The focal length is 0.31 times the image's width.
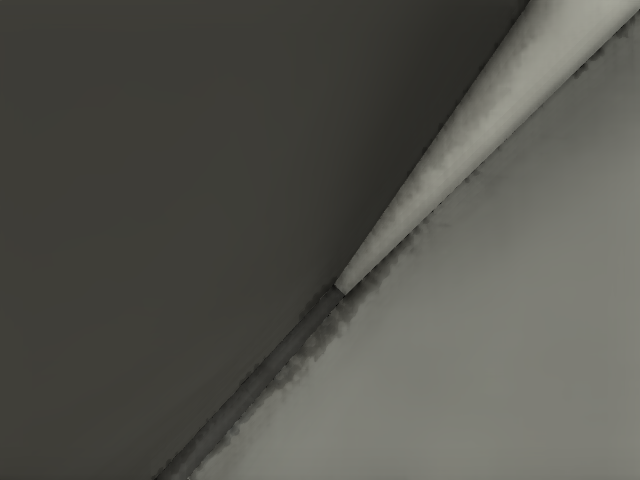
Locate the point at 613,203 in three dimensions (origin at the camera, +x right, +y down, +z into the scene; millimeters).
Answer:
(79, -10, 60)

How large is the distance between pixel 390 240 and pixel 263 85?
75.0cm

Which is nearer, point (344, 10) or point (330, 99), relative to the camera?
point (344, 10)

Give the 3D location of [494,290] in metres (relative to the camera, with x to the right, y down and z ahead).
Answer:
(0.060, 0.017, 0.077)

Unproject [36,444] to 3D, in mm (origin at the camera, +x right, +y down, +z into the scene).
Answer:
(-142, 102, 113)

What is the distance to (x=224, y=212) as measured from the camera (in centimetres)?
10.2

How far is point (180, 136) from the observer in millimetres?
64

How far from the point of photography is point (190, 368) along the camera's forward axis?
0.760ft

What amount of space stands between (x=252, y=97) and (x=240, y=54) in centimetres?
1.3

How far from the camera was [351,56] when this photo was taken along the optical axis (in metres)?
0.096

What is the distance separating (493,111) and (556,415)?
482 mm

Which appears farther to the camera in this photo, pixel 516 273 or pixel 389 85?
pixel 389 85

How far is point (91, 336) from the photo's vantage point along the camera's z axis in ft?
0.298

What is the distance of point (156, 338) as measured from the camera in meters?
0.133

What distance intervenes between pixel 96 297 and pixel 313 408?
0.466ft

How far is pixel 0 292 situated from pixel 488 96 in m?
0.529

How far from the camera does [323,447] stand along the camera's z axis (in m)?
0.097

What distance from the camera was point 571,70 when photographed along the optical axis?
0.960ft

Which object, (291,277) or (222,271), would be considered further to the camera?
(291,277)

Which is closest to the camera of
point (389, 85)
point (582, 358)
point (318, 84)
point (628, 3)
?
point (582, 358)

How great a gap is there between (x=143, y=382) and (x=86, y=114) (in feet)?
0.628

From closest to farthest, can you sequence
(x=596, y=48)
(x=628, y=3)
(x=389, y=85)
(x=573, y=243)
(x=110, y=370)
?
(x=573, y=243), (x=110, y=370), (x=389, y=85), (x=628, y=3), (x=596, y=48)

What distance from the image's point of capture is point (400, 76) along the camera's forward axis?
146 mm
